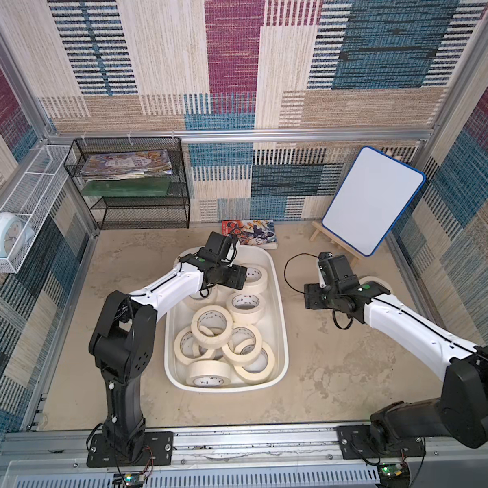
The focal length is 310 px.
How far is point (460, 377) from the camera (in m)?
0.42
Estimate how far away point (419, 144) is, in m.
1.02
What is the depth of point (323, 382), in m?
0.85
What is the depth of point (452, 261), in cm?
93.3
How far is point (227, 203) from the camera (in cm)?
121.0
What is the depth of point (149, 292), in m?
0.55
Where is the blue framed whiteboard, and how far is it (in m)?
(375, 187), 0.877 m
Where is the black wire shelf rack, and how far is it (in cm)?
(138, 179), 82.8 cm
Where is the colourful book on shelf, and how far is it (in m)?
(148, 162), 0.878 m
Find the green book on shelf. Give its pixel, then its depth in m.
(149, 186), 1.041 m
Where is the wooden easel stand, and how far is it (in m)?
(319, 228), 1.116 m
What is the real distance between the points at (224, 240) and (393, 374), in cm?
60.7
